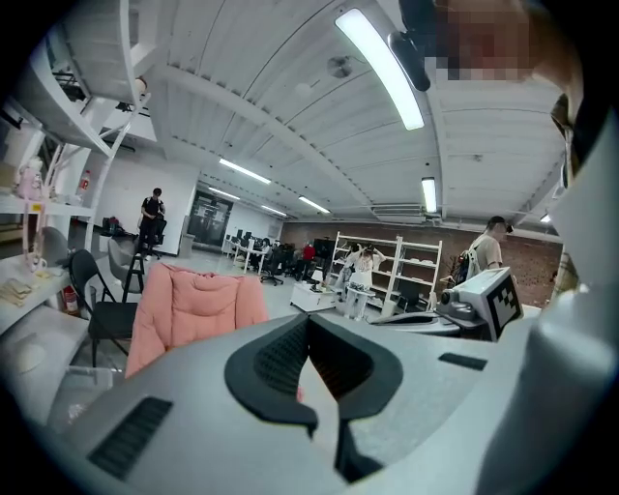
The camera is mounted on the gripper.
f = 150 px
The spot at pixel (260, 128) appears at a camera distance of 6.0 ft.
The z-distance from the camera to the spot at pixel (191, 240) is 12.9 ft.
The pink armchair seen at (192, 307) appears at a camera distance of 2.0 ft.
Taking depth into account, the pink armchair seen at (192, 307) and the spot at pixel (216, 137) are 10.5 ft apart.
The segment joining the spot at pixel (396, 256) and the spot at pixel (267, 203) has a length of 15.3 ft.
